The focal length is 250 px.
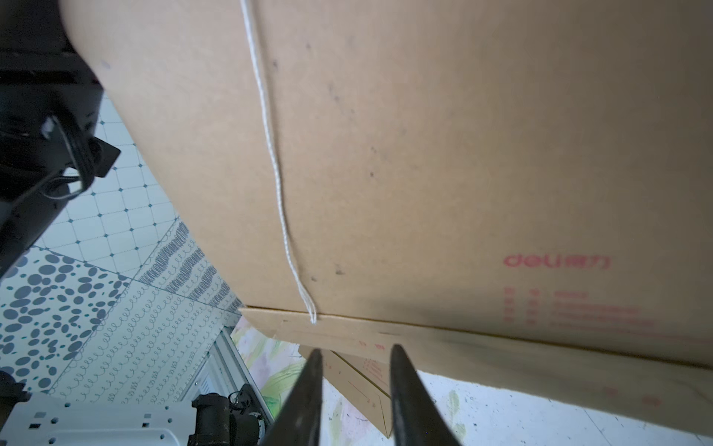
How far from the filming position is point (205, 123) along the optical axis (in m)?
0.093

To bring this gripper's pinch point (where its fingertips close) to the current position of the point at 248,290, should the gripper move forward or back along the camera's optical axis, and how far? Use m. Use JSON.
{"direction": "forward", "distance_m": 0.054}

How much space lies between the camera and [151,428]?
33.4 centimetres

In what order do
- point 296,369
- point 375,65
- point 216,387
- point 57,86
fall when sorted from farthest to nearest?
point 216,387 → point 296,369 → point 57,86 → point 375,65

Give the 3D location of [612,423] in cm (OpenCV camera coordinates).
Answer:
(26.0, 19.2, 25.1)

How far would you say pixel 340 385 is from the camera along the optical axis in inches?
16.90

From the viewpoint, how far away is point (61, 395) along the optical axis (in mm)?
514

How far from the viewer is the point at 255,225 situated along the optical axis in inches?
4.51

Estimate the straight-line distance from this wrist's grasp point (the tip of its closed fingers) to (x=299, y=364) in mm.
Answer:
477

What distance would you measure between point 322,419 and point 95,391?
79.8 centimetres

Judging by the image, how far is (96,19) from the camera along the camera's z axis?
8.3 cm

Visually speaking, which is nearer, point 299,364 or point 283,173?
point 283,173

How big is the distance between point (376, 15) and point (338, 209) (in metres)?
0.053

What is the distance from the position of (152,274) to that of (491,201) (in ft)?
2.366

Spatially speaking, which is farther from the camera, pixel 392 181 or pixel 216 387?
pixel 216 387

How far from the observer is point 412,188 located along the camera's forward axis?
74 mm

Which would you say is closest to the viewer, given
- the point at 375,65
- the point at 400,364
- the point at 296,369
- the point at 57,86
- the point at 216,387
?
the point at 375,65

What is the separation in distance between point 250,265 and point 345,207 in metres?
0.075

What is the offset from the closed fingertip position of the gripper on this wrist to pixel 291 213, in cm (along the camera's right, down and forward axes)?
(-2.6, -5.2, 0.7)

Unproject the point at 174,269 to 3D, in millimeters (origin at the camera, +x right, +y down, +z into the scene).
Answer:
(-429, 114, 601)

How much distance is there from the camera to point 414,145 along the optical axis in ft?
0.217

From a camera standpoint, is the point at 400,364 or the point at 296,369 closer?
the point at 400,364

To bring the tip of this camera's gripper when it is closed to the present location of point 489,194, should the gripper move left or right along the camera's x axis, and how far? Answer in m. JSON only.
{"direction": "right", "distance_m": 0.035}

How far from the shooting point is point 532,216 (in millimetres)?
65

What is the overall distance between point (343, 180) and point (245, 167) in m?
0.043

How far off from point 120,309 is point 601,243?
0.773 m

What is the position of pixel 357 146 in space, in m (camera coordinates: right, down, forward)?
(0.001, -0.019, 0.073)
